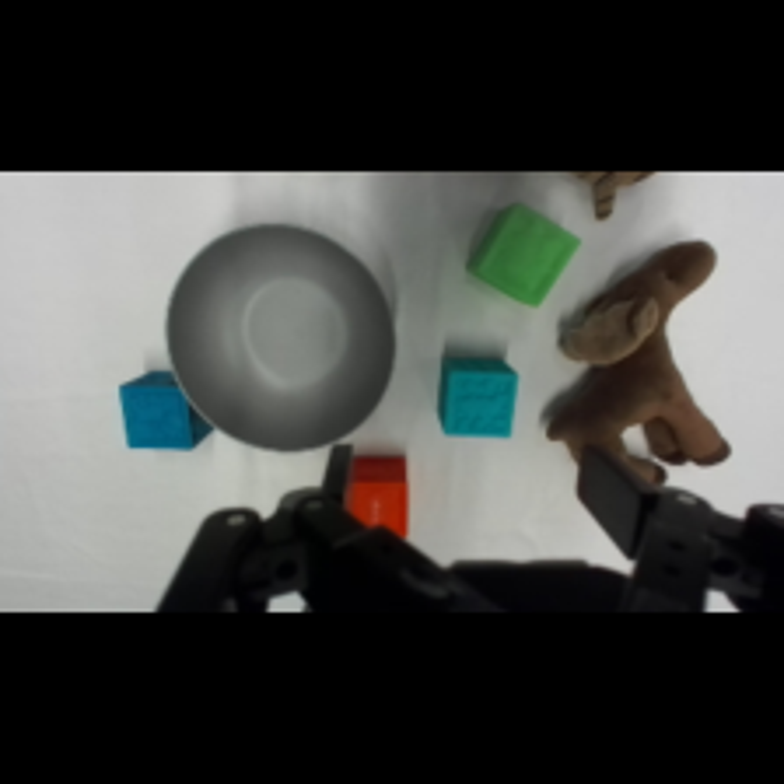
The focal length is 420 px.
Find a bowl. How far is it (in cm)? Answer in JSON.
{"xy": [281, 337], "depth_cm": 38.3}
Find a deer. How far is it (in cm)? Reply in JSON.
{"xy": [638, 358], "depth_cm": 33.8}
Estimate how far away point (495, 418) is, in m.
0.35
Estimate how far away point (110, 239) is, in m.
0.36
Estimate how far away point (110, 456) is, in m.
0.42
